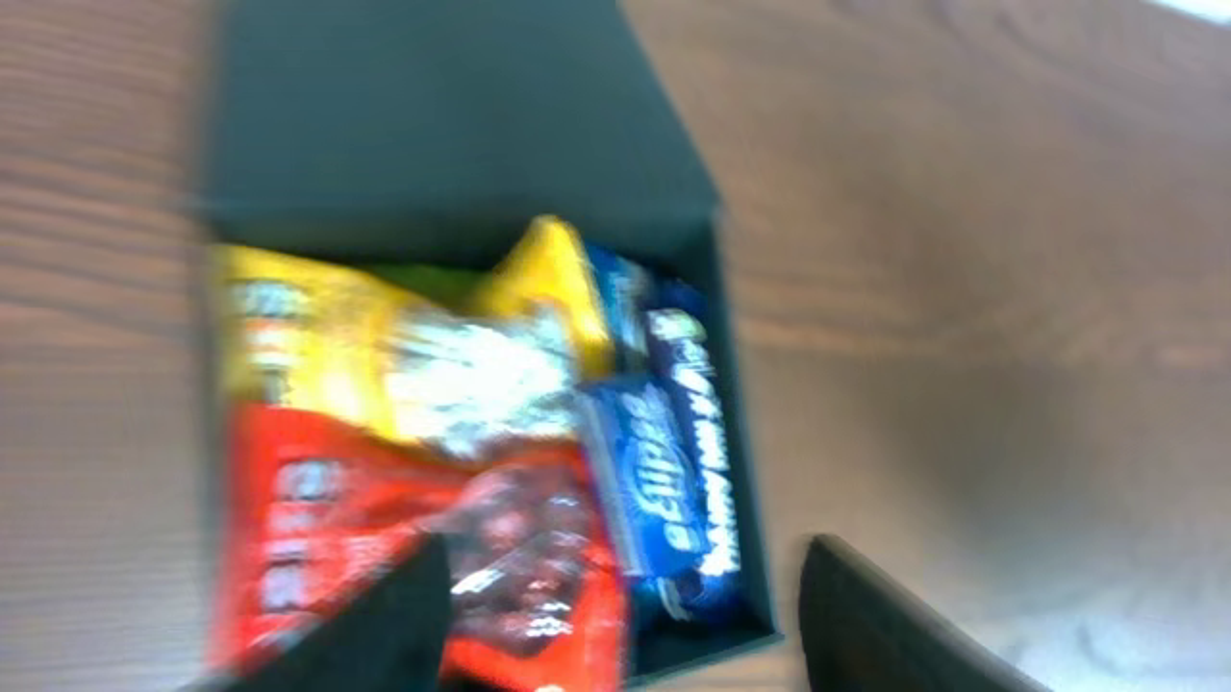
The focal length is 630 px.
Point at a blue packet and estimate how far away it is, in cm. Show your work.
Position in the image: (639, 462)
Edges: (618, 379), (669, 573)
Size in pixels = √((669 - 618)² + (573 - 379)²) = 201 px
Real size ≈ 7.6 cm
Depth = focal length × real size / size in pixels = 630 × 7.6 / 201 = 23.8 cm
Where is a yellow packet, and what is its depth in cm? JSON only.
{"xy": [541, 275], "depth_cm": 25.0}
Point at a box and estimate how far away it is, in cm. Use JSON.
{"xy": [420, 122], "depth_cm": 25.0}
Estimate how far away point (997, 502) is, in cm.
41.1
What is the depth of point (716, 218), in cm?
27.4
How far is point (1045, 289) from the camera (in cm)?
46.2
